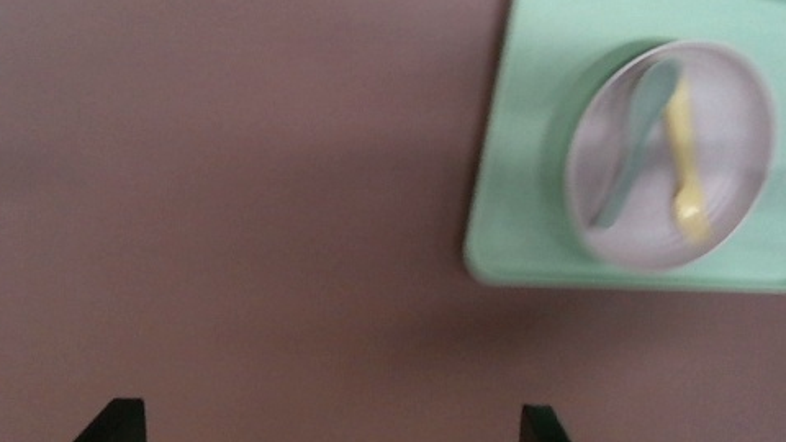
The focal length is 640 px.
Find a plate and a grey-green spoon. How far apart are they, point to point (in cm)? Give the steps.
Plate: at (734, 112), depth: about 52.5 cm
Grey-green spoon: at (650, 95), depth: about 50.0 cm
Gap in the image plane: about 8.1 cm
Depth gap = 52.5 - 50.0 = 2.5 cm
Total distance = sqrt(gap in the image plane^2 + depth gap^2) = sqrt(8.1^2 + 2.5^2) = 8.5 cm
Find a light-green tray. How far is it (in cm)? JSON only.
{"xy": [591, 9], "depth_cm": 48.3}
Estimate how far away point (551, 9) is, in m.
0.47
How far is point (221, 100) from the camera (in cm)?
43.8
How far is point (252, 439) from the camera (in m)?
0.52
